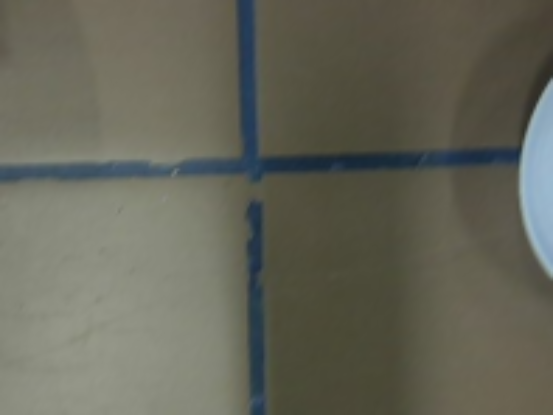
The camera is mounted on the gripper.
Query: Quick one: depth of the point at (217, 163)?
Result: 469 millimeters
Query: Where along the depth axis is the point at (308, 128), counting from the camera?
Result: 471 millimeters
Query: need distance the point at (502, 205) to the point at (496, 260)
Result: 35 millimeters
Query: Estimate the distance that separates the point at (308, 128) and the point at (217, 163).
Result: 61 millimeters
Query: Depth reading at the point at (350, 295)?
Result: 489 millimeters
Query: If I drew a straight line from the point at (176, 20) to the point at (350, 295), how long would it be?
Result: 203 millimeters
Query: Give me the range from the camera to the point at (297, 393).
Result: 495 millimeters
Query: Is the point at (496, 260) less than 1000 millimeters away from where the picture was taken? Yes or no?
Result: yes
